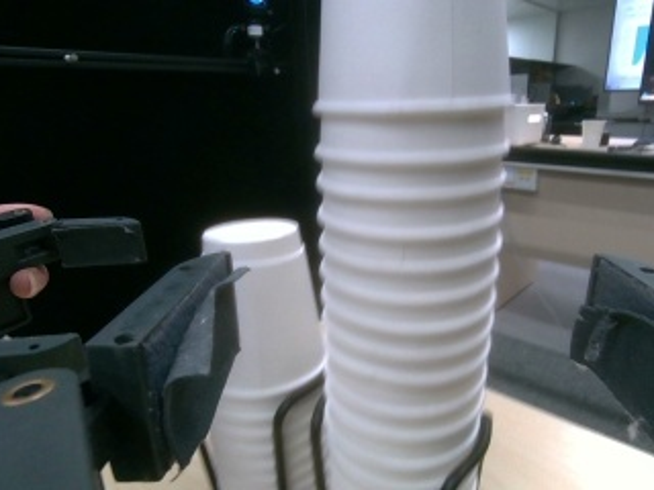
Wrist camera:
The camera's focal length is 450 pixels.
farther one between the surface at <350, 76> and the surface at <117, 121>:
surface at <117, 121>
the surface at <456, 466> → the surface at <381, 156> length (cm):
15.6
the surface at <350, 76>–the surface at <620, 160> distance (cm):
143.9
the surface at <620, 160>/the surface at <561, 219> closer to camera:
surface at <620, 160>
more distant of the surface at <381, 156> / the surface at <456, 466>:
surface at <456, 466>
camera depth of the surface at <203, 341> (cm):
7.6
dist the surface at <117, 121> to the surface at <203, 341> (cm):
125.2
